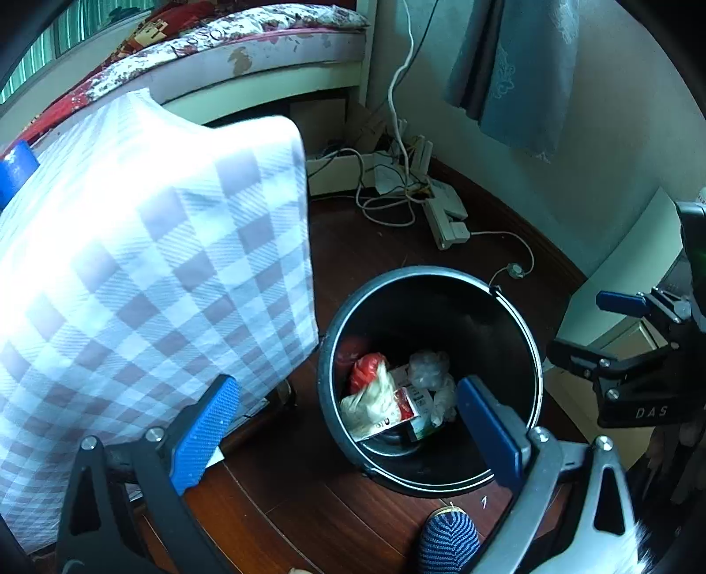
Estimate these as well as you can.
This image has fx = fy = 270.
distance from camera to the spot at (x=562, y=251) (centimetres)? Number only.
58.7
Report the depth value at the spot at (x=285, y=250). [centimetres] Number only.
12.5
Depth reading at the spot at (x=333, y=507) (centimetres)? Number only.
34.9
Which lies at a shorter distance from the camera: the spot at (x=199, y=280) or the spot at (x=358, y=103)?
spot at (x=199, y=280)
Report the depth value at the spot at (x=484, y=503). [centimetres] Number only.
34.2
Depth of the spot at (x=307, y=131) from the viewer (centimetres)? Number only.
77.6
How far are the spot at (x=562, y=251) and the spot at (x=333, y=507) from each other (centimetres)? Number only.
84.5
Between the spot at (x=199, y=280) and the spot at (x=285, y=250), what's the distance (centimetres)? Number only.
4.3
